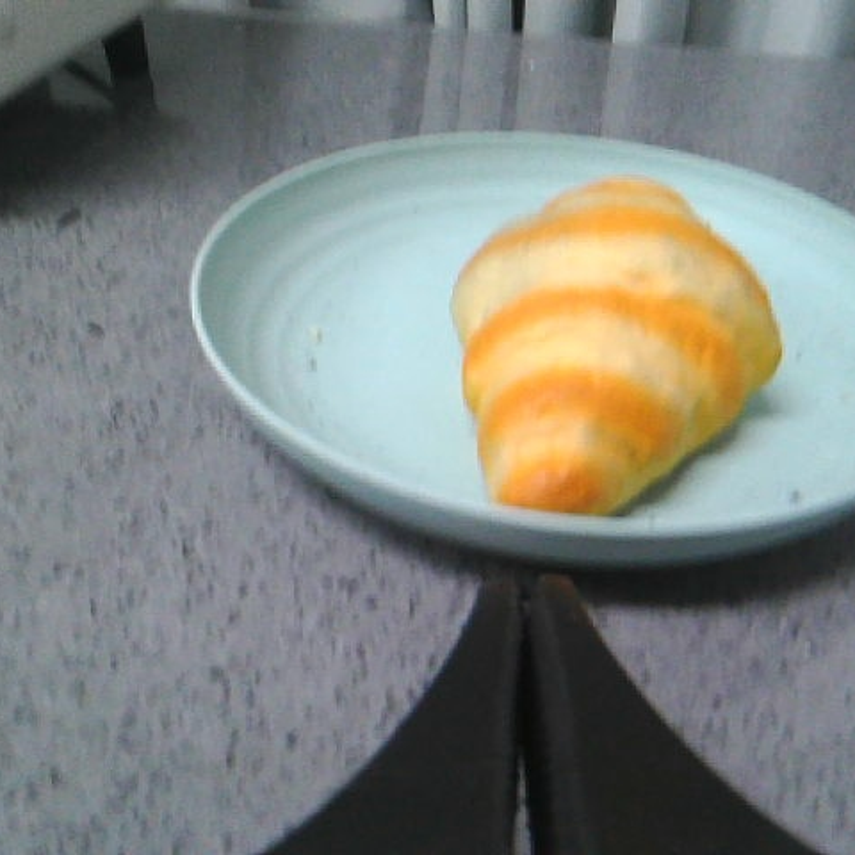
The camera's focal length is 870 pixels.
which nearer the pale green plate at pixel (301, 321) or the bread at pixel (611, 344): the bread
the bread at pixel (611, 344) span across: 3.0 inches
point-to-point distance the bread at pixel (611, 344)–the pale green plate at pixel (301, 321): 4.1 inches
